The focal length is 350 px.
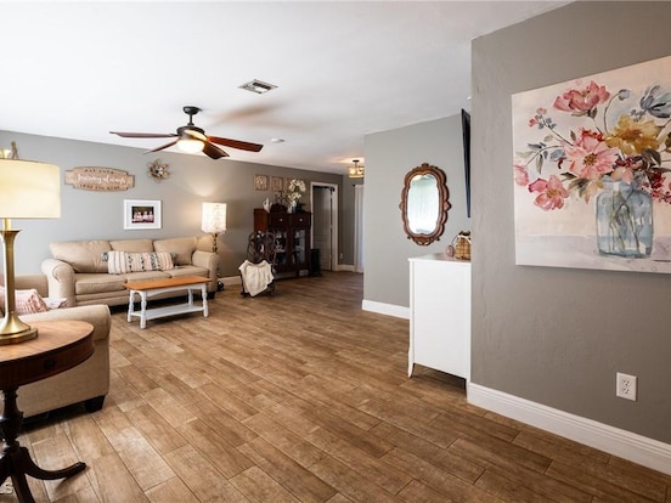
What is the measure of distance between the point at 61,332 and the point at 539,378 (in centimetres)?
253

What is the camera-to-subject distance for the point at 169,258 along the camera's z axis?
524 centimetres

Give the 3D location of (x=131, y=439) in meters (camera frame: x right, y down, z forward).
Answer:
(-1.13, 1.04, 1.90)

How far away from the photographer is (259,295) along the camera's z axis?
5.67m

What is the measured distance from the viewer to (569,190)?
1940mm

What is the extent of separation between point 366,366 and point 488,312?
1123mm

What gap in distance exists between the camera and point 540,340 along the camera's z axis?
2097 mm

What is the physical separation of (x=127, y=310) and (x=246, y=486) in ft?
12.9

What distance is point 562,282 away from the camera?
6.61 feet

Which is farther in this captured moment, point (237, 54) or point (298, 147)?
point (298, 147)

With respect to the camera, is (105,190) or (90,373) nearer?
(90,373)

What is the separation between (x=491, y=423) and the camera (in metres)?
2.14

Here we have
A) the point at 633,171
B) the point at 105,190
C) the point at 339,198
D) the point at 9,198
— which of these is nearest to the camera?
the point at 9,198

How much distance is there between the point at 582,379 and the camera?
1960mm

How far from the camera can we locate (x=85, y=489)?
153 centimetres

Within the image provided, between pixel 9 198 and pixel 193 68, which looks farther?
pixel 193 68

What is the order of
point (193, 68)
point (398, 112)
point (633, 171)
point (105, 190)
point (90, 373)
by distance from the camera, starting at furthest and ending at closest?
1. point (105, 190)
2. point (398, 112)
3. point (193, 68)
4. point (90, 373)
5. point (633, 171)

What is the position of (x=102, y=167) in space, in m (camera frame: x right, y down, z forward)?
(-3.48, -1.26, 5.09)

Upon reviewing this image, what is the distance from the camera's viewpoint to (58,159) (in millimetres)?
4727

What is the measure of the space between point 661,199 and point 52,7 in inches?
129

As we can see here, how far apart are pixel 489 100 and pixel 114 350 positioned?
3.68 m

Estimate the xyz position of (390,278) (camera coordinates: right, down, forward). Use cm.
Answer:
(72, 36, 463)

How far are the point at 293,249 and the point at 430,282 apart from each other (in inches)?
196
